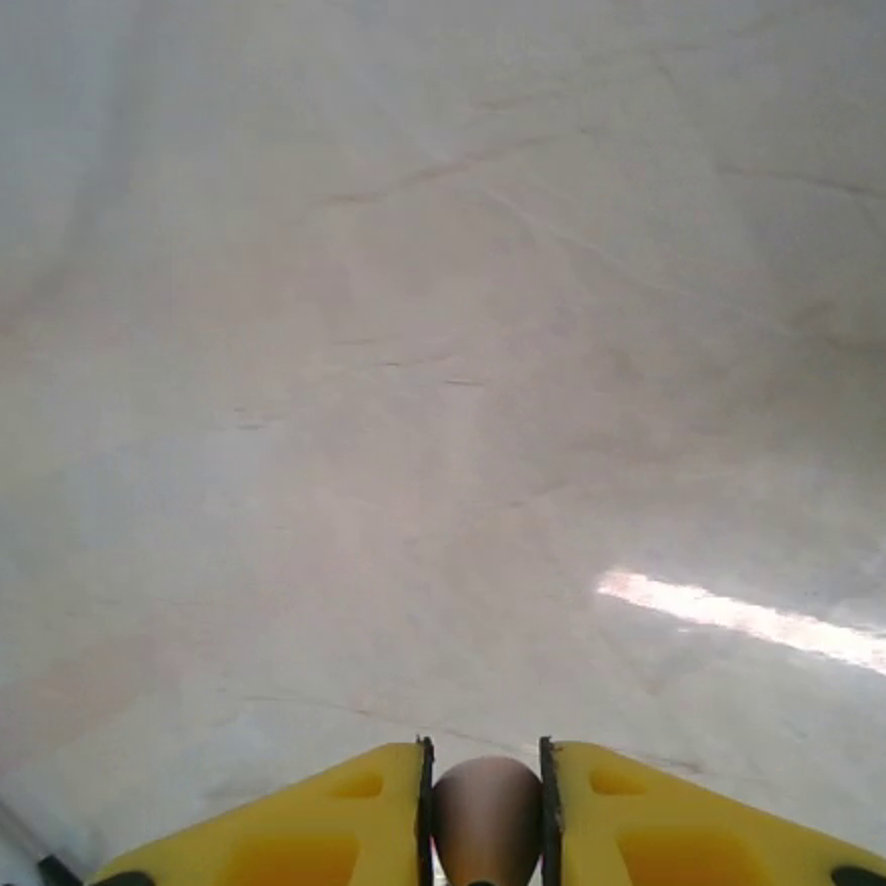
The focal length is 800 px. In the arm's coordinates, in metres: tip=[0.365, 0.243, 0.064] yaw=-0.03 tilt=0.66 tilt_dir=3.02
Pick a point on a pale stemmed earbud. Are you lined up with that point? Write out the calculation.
Pale stemmed earbud: at (485, 838)
Where the gripper would land, going straight down: (684, 592)
Offset right in the image ≈ 0.007 m, ignoring height (the point only appears left of the landing spot because of the viewpoint)
Offset up in the image ≈ 0.004 m
Image right, in the arm's axes = (cos(yaw), sin(yaw)) = (cos(-0.03), sin(-0.03)) = (1.000, -0.030)
Image up, in the arm's axes = (-sin(yaw), cos(yaw)) = (0.030, 1.000)
Move = offset right × image right + offset up × image up = 0.007 × (1.000, -0.030) + 0.004 × (0.030, 1.000) = (0.007, 0.004) m
New position = tip + move = (0.365, 0.243) + (0.007, 0.004) = (0.372, 0.247) m
Length of the move = √(0.007² + 0.004²) = 0.008 m
Lined up (within 0.02 m)? 0.008 < 0.02, so yes
